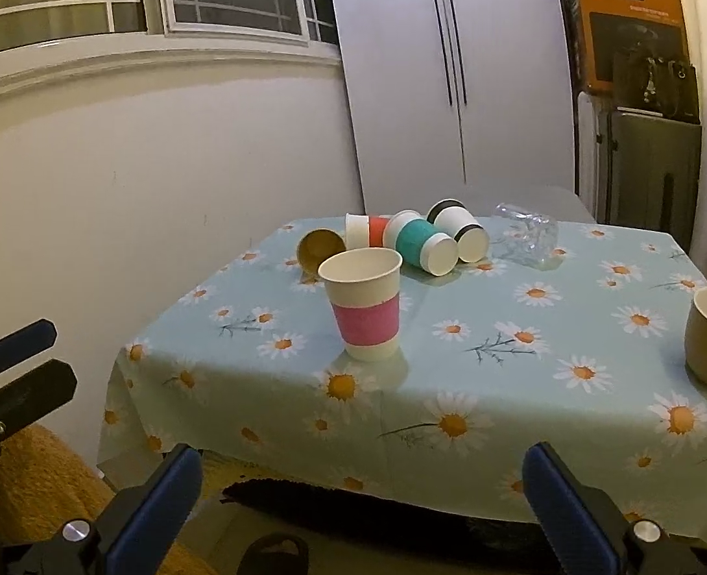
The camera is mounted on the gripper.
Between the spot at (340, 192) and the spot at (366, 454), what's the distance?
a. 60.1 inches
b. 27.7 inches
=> a. 60.1 inches
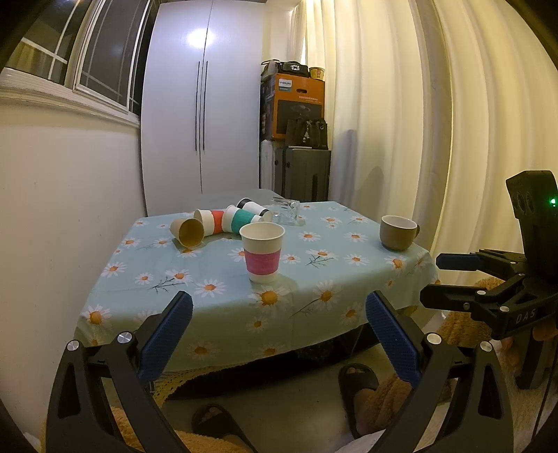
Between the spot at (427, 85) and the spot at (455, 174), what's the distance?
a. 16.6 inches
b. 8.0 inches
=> a. 16.6 inches
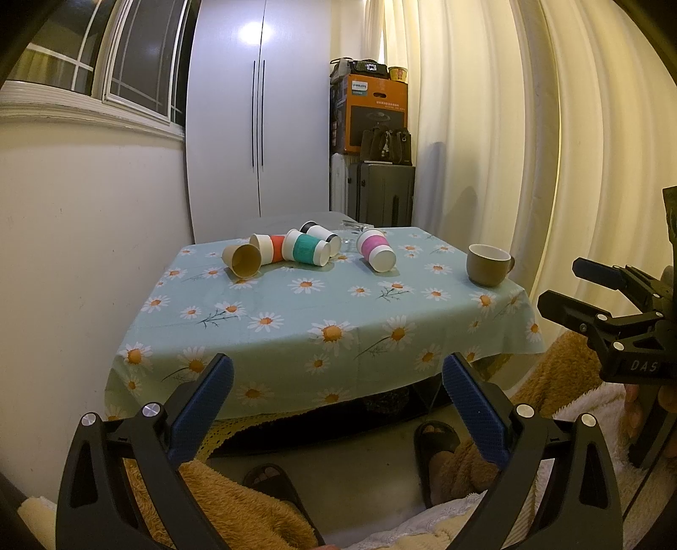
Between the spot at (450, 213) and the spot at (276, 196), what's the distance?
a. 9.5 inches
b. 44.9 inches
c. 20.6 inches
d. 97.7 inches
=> b. 44.9 inches
